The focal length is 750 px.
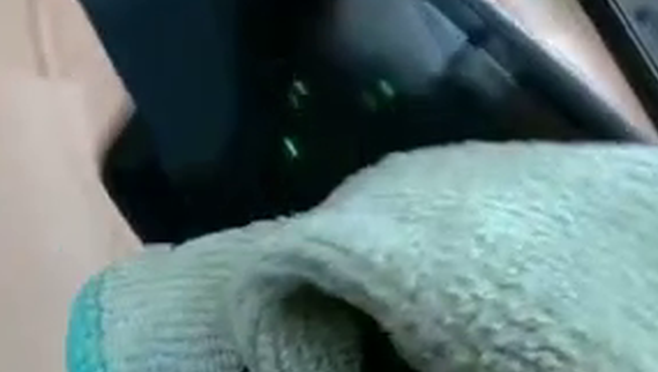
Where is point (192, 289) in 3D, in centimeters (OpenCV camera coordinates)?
(-1.7, 1.3, 9.2)

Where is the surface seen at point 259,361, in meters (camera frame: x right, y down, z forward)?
(-0.008, 0.019, 0.078)

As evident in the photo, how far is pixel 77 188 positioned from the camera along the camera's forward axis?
0.802 ft

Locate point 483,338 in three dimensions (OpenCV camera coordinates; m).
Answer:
(0.014, 0.014, 0.068)

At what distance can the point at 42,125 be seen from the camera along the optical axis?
9.93 inches

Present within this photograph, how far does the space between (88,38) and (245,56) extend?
0.544ft

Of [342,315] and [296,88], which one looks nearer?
[342,315]

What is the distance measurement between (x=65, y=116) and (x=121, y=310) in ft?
0.605

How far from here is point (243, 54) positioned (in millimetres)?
145

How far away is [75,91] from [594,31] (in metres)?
0.431

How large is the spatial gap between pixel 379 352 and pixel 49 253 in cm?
17.3

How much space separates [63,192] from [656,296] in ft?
0.664

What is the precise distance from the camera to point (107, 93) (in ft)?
0.909

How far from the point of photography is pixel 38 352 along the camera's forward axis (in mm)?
205

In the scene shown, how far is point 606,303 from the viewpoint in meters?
0.074

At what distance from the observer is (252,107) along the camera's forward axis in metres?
0.149

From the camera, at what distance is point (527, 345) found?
68 mm

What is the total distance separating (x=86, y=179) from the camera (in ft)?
0.816
